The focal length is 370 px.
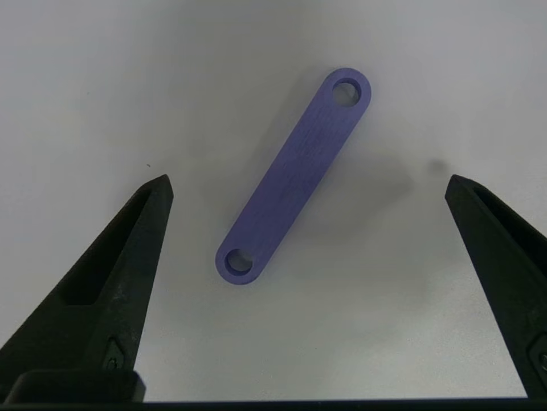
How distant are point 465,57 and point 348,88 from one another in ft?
0.149

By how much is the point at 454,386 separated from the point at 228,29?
0.163 metres

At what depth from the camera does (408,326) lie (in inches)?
5.54

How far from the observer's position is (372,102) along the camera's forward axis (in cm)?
13.6

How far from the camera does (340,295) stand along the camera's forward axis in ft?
0.465

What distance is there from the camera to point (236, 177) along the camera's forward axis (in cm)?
14.2

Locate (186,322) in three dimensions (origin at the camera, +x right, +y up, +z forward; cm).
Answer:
(-3.4, -4.6, 14.7)

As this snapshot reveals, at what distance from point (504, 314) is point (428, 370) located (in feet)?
0.204

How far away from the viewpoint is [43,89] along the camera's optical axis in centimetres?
14.5

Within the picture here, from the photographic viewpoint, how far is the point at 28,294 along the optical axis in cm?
15.1

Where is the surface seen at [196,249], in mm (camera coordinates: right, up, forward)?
(-30, -17, 145)

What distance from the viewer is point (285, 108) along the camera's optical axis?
0.139 meters

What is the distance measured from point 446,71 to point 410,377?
0.386 ft

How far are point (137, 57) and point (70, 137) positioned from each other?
0.041 meters

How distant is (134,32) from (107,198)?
6.5cm

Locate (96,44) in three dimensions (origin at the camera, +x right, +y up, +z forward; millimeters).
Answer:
(-68, 62, 142)

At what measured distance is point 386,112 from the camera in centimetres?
13.6

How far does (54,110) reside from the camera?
14.5 centimetres
